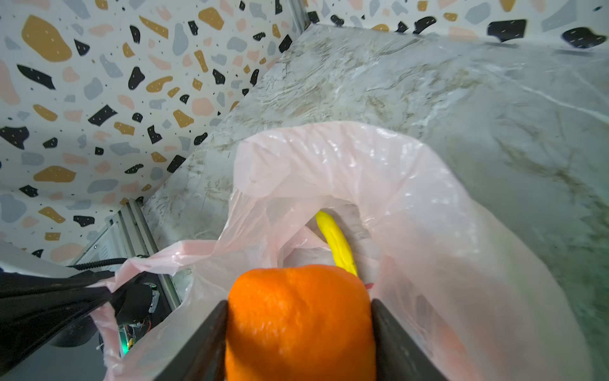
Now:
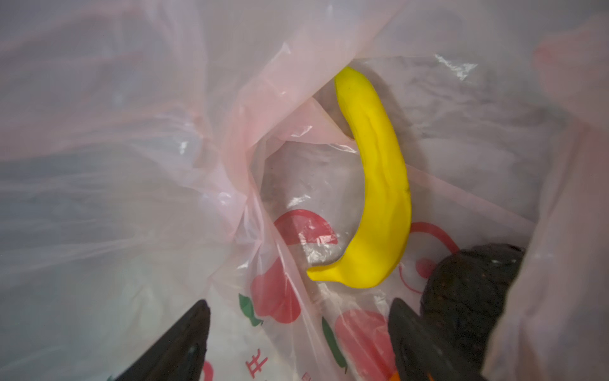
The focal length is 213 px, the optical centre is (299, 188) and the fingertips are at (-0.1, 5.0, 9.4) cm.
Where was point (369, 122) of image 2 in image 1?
[332, 234]
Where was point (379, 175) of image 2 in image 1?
[340, 259]
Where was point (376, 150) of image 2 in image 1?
[336, 247]
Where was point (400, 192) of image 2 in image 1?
[349, 265]
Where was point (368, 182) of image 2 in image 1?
[335, 262]
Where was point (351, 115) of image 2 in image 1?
[324, 231]
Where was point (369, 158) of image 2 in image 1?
[334, 251]
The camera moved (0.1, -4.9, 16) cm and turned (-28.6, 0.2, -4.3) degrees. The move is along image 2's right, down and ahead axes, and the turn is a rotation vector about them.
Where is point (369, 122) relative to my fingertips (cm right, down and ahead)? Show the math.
Same point in image 1: (332, 234)
Lens distortion: small
Without the rotation = (332, 234) rotated by (28.6, -0.2, 4.3) degrees = (332, 128)
Disparity in x = 332 − 369 = -37 px
Pixels from centre = 332 − 299 = 33 px
Depth = (focal length × move right − pixels from centre × move ahead) / disparity = (213 × 0.1 − 33 × 16) / (-37) = (21.3 − 528) / (-37) = -506.7 / (-37) = 13.7 cm
Right of the camera ≈ 4.5 cm
Down from the camera ≈ -4.0 cm
From the fingertips = (right, down, depth) − fingertips = (4.5, -4.0, 13.7) − (-0.1, 5.0, 9.4) = (4.6, -9.0, 4.3) cm
Between the fingers? no
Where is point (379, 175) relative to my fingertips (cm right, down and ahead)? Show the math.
Same point in image 1: (340, 259)
Lens distortion: small
Without the rotation = (340, 259) rotated by (28.6, -0.2, 4.3) degrees = (336, 153)
Disparity in x = 336 − 379 = -43 px
Pixels from centre = 336 − 299 = 37 px
Depth = (focal length × move right − pixels from centre × move ahead) / disparity = (213 × 0.1 − 37 × 16) / (-43) = (21.3 − 592) / (-43) = -570.7 / (-43) = 13.3 cm
Right of the camera = (x − centre x) × depth / focal length = (379 − 299) × 13.3 / 213 = 5.0 cm
Down from the camera = (y − centre y) × depth / focal length = (175 − 188) × 13.3 / 213 = -0.8 cm
From the fingertips = (right, down, depth) − fingertips = (5.0, -0.8, 13.3) − (-0.1, 5.0, 9.4) = (5.1, -5.8, 3.9) cm
Between the fingers? no
